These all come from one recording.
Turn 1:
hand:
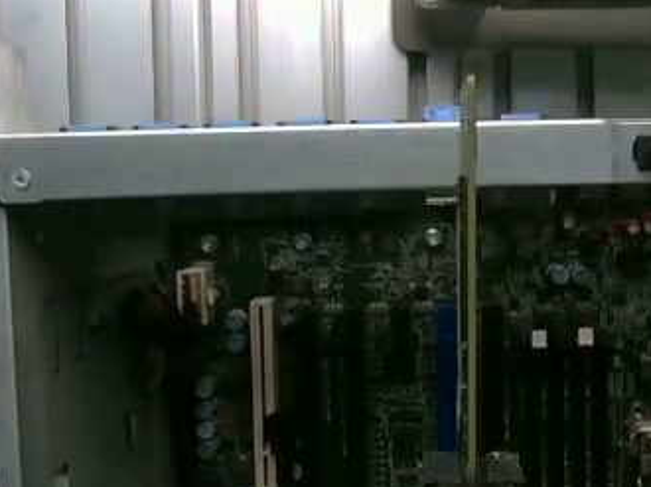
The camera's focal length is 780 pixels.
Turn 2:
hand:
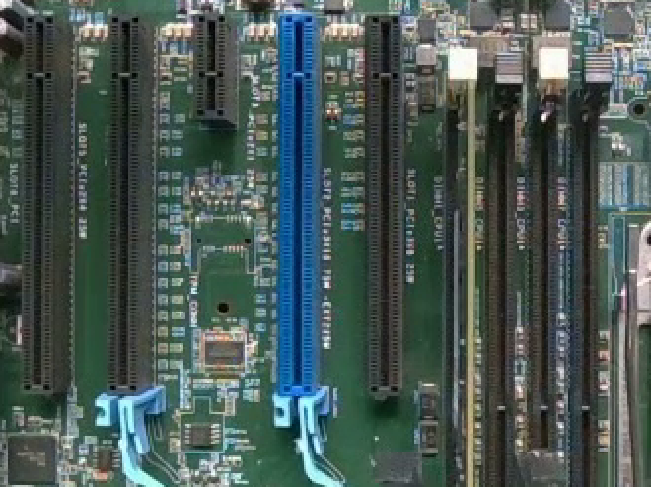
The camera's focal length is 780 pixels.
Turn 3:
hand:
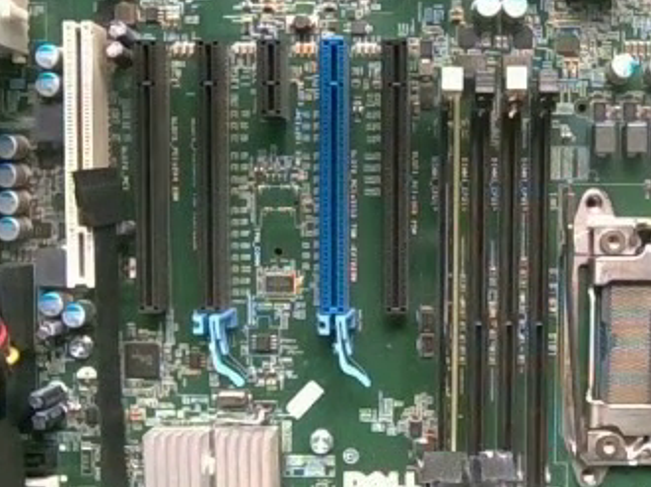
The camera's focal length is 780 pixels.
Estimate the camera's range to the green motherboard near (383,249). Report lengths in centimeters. It's about 26.4 centimeters away.
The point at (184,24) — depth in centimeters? It's roughly 27.2 centimeters from the lens.
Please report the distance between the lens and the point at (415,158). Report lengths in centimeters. Estimated at 26.5 centimeters.
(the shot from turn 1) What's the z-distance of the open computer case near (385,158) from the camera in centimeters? Estimated at 20.0 centimeters.
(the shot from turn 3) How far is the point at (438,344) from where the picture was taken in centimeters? Roughly 26.6 centimeters from the viewpoint.
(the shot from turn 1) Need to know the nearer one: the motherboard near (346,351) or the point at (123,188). The point at (123,188), it seems.
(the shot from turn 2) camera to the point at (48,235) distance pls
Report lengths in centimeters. Roughly 19.7 centimeters.
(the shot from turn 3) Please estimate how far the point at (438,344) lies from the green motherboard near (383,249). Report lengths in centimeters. It comes to 3.8 centimeters.
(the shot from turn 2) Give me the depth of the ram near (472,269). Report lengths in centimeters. Roughly 18.8 centimeters.
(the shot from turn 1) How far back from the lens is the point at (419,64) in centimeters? Approximately 36.3 centimeters.
